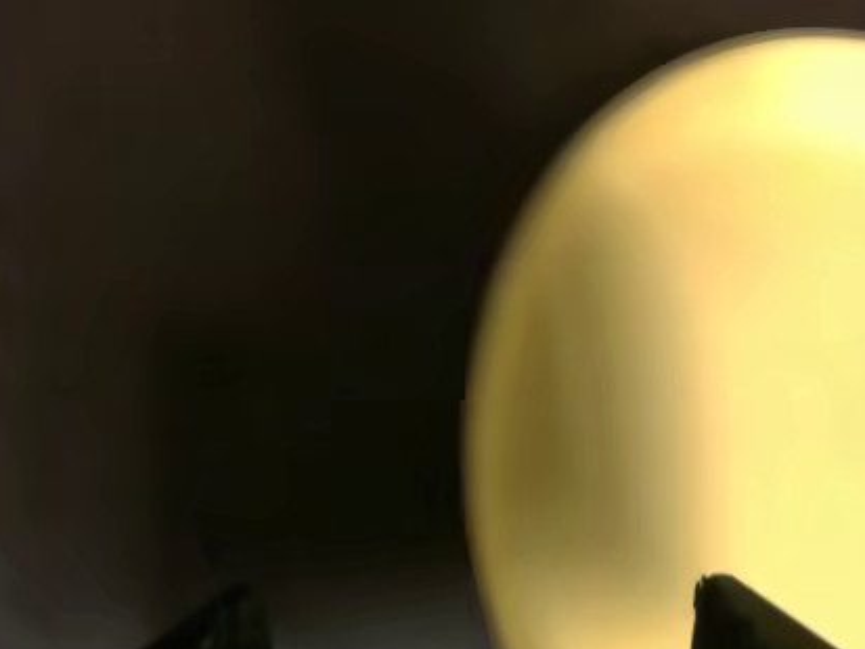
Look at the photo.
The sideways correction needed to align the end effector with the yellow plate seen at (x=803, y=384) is 7.5 cm right.
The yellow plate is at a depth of 15.1 cm.
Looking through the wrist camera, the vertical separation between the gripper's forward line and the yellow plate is 0.4 cm up.
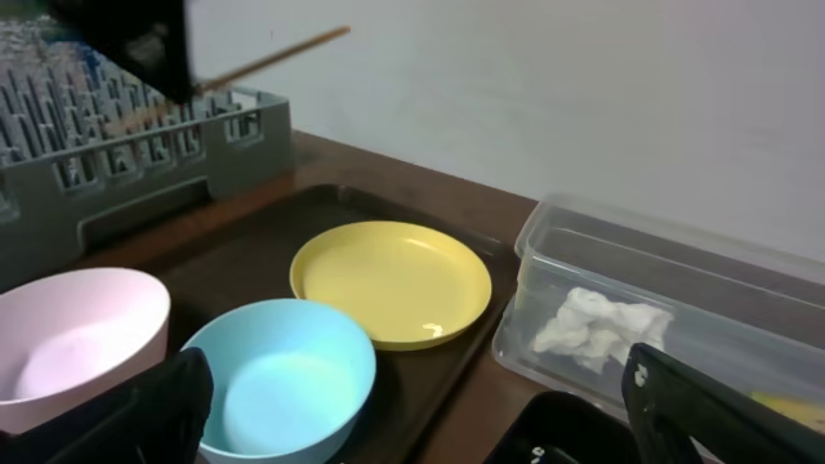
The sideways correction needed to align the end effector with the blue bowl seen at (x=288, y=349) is 8.9 cm left.
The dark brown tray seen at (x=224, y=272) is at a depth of 39.5 cm.
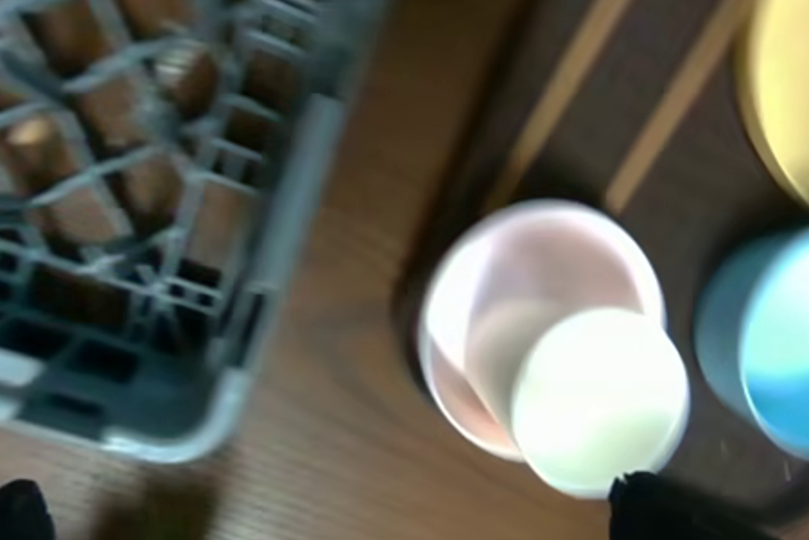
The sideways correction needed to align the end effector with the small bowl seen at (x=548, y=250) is 11.1 cm right.
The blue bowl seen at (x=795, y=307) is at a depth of 33.5 cm.
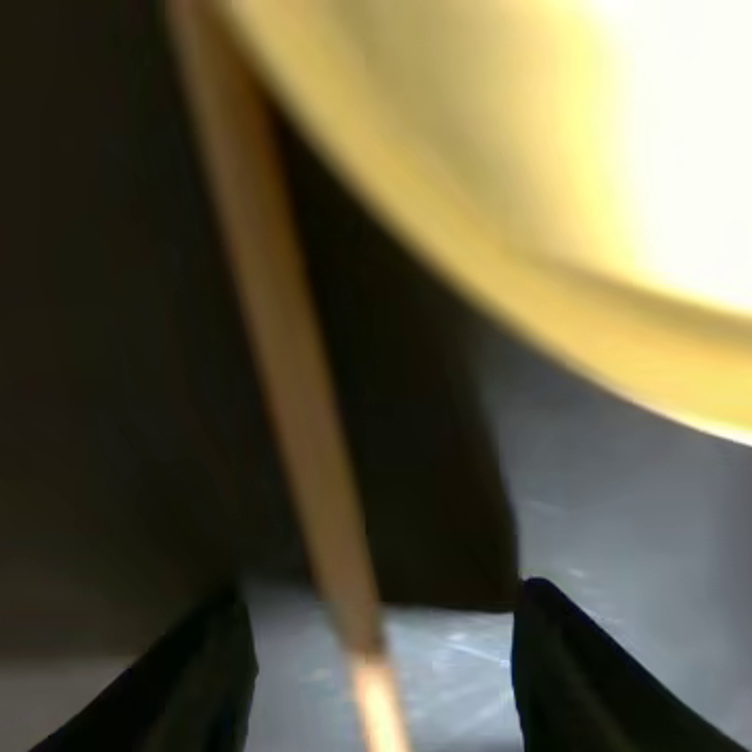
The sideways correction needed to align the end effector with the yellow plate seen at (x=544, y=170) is 2.0 cm right.
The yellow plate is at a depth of 7.6 cm.
